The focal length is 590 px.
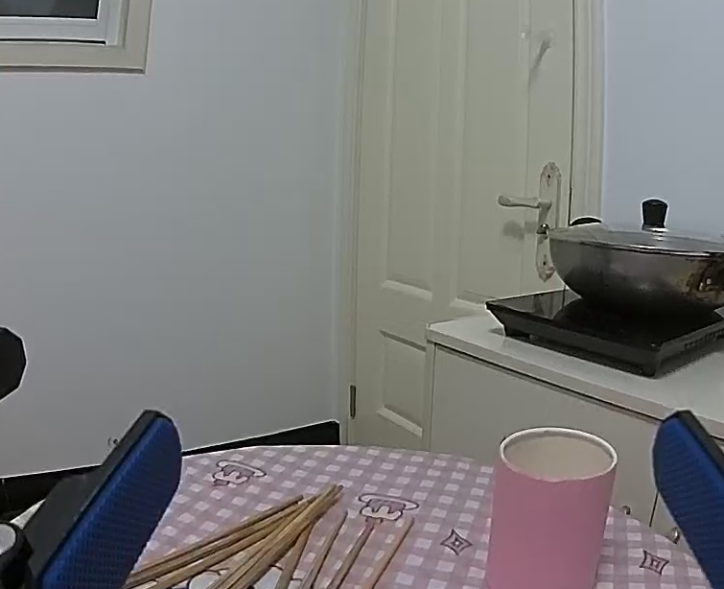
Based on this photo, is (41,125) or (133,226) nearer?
(41,125)

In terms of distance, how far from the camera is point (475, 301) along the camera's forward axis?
4.827 feet

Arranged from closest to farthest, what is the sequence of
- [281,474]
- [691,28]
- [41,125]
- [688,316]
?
[281,474], [688,316], [691,28], [41,125]

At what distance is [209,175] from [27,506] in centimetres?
117.7

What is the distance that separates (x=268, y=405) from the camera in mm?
1943

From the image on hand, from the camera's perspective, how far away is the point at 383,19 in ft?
5.513

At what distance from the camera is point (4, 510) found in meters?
1.487

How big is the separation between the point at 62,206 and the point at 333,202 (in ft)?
2.856

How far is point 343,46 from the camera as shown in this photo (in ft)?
6.069

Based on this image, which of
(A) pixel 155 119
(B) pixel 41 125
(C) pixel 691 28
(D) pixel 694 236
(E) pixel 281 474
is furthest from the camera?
(A) pixel 155 119

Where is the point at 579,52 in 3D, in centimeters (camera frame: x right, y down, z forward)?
(45.3, -50.6, 111.1)

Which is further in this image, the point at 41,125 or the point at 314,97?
the point at 314,97

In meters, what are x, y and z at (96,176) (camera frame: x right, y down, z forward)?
(-0.754, -0.315, 1.531)

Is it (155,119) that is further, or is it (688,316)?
(155,119)

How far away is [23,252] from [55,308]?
181 mm

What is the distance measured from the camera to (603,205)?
112.3 cm

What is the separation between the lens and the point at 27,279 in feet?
4.823

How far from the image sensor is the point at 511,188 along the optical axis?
1333mm

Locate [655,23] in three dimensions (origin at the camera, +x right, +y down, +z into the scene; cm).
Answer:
(55.8, -51.6, 95.0)

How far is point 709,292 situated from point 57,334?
1.583 metres

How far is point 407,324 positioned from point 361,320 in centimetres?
24.6

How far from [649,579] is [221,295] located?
157.9cm

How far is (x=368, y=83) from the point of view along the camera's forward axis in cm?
177.4
